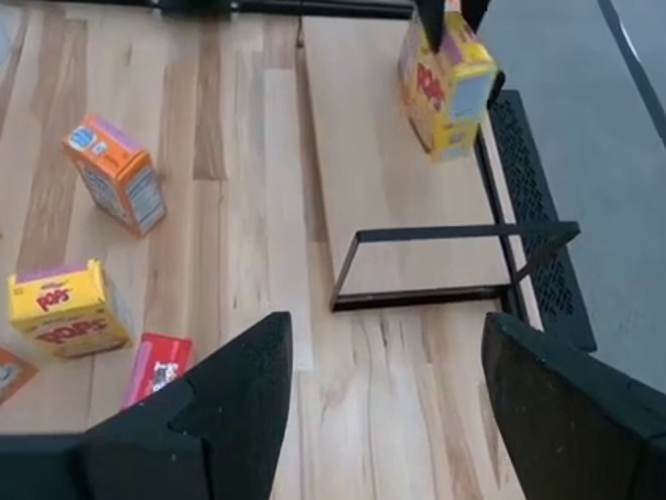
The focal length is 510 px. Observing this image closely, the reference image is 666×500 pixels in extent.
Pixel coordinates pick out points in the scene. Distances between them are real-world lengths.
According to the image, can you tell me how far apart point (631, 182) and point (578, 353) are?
2.037 metres

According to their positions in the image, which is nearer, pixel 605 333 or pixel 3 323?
pixel 3 323

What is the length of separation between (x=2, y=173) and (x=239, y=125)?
0.277 metres

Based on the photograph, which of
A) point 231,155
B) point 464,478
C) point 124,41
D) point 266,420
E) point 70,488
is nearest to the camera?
point 70,488

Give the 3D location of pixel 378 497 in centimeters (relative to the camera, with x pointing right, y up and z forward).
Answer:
(4.4, -23.9, 49.3)

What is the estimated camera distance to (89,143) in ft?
1.572

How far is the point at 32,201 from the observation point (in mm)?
577

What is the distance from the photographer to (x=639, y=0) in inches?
89.93

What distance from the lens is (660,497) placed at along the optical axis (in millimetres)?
54

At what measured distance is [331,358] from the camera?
547mm

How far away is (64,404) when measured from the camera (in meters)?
0.489

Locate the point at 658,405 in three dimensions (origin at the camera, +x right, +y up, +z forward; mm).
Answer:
(42, -20, 65)

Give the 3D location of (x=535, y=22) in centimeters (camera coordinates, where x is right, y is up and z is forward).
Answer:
(84.8, 95.1, 212.6)

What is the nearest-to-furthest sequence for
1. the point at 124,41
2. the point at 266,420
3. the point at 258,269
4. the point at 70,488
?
the point at 70,488
the point at 266,420
the point at 258,269
the point at 124,41

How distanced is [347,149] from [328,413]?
30.0 cm

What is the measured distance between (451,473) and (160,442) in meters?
0.518

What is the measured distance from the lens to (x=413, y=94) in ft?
1.770

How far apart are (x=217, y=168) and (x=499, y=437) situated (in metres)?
0.442

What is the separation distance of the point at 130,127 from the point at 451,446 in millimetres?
526

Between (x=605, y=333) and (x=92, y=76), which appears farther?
(x=605, y=333)

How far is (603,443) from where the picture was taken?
64 mm

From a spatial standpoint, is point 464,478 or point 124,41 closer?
point 464,478

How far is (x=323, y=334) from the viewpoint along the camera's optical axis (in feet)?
1.827
